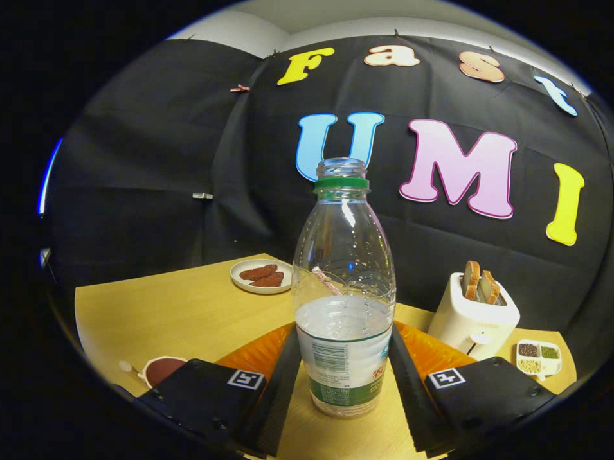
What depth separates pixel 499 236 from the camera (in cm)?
38.3

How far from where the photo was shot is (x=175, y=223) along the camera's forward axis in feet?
3.069

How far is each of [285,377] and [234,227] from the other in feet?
3.361

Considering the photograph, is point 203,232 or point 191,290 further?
point 203,232

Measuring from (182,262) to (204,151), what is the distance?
66.5 centimetres

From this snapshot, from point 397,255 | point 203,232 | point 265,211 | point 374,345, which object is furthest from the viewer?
point 203,232

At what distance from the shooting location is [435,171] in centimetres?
47.9

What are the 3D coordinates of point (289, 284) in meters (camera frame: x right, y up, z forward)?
(-0.049, -0.162, 0.537)

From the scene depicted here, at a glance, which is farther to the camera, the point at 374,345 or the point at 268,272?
the point at 268,272

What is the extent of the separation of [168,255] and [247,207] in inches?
20.56

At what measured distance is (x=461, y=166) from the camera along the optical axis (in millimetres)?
432

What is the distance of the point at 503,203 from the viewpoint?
1.212 ft

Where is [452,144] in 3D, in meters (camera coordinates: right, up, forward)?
(0.388, 0.285, 0.440)

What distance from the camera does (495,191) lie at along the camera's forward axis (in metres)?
0.381

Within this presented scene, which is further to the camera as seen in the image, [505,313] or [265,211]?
[265,211]

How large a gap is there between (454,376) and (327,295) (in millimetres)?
74

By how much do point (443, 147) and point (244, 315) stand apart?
0.700m

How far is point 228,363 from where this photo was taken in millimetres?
82

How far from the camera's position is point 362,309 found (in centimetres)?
9.3

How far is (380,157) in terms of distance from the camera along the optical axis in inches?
22.58

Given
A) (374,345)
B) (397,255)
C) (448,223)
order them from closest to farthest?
(374,345) < (448,223) < (397,255)

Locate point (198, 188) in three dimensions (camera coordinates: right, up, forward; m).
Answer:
(-0.575, 0.248, 0.987)

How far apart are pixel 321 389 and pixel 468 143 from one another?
2.198 feet
